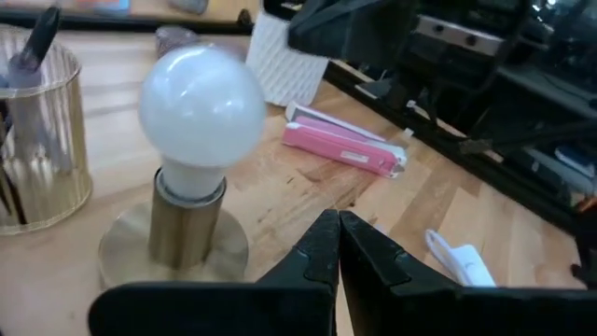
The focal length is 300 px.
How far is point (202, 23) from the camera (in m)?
0.597
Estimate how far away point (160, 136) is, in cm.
12.8
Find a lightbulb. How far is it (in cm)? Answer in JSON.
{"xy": [201, 108], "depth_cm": 12.5}
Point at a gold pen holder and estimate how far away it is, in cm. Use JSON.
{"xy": [44, 172], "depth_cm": 18.3}
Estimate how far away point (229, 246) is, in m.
0.227
